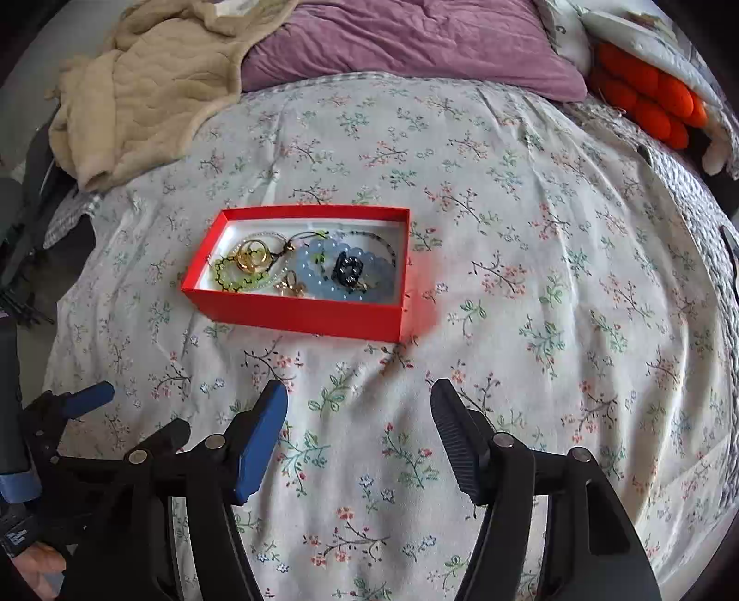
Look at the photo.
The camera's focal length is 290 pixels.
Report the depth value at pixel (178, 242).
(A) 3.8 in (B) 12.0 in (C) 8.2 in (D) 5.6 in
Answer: (B) 12.0 in
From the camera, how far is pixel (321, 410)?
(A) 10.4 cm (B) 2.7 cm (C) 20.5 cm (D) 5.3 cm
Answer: (C) 20.5 cm
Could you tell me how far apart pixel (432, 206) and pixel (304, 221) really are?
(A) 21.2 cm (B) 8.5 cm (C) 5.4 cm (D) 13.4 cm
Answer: (D) 13.4 cm
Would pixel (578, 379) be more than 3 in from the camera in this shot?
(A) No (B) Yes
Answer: (B) Yes
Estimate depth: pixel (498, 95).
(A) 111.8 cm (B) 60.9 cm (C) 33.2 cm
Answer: (C) 33.2 cm
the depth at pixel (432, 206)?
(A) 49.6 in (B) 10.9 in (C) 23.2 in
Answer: (B) 10.9 in
